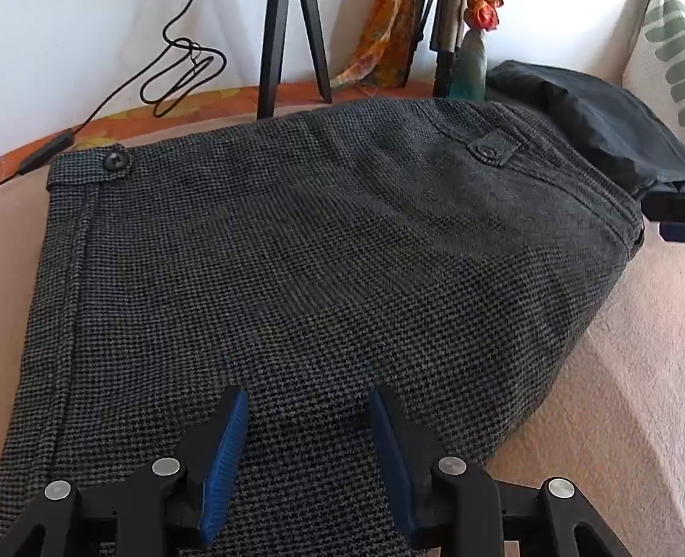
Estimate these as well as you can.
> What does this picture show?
A robot gripper with blue-lined fingers is in front of a dark houndstooth garment laid out on a light pinkish-beige surface.
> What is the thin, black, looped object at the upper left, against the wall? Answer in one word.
Cable
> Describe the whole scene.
A dark houndstooth garment with buttoned tabs at its waistband is spread over a pale pinkish-beige surface, with the two blue-padded fingers of a gripper in front of it. Behind it are black legs of some stand, a looped black cord, orange patterned fabric and a bottle with a reddish-orange flower by a white wall. A dark piece of fabric or a cushion lies at the upper right, next to something pale with a green leaf-like pattern.
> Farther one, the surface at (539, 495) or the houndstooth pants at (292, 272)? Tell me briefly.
The houndstooth pants at (292, 272), by depth.
